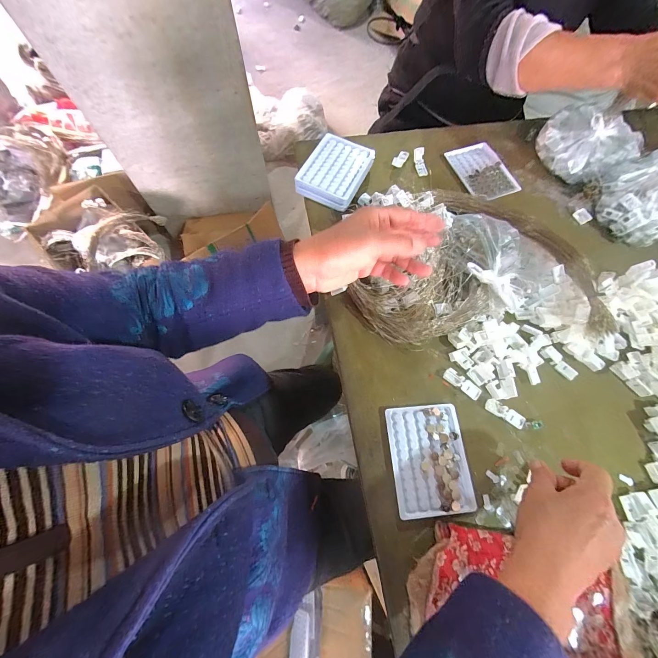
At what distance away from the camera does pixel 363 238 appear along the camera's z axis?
10.30 inches

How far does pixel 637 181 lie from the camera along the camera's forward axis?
1.565 feet

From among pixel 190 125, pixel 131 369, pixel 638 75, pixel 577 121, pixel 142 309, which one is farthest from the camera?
pixel 190 125

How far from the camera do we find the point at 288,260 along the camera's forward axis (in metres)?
0.271

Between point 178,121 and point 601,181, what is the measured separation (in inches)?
38.74

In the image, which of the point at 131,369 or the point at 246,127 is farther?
the point at 246,127

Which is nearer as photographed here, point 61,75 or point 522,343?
point 522,343

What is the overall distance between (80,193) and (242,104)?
2.030 ft

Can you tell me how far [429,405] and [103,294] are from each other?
1.286 ft

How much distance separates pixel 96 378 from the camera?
7.80 inches

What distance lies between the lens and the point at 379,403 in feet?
1.314

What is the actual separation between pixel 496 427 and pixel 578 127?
0.561 metres

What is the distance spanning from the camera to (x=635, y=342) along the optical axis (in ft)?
1.431

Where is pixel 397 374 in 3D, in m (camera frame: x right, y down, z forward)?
(0.099, 0.065, 0.418)

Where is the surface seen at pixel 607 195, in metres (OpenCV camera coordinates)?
(0.489, -0.235, 0.508)

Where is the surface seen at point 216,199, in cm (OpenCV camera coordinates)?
(-40.8, -47.0, 105.2)

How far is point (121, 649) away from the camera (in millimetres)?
124

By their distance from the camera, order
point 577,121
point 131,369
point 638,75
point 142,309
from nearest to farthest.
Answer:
point 131,369 → point 142,309 → point 638,75 → point 577,121

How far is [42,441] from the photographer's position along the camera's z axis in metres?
0.144

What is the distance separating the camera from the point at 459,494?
364 millimetres

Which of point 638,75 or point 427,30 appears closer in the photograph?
point 638,75

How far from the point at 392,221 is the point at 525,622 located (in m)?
0.343

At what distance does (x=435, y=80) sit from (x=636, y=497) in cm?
87.2
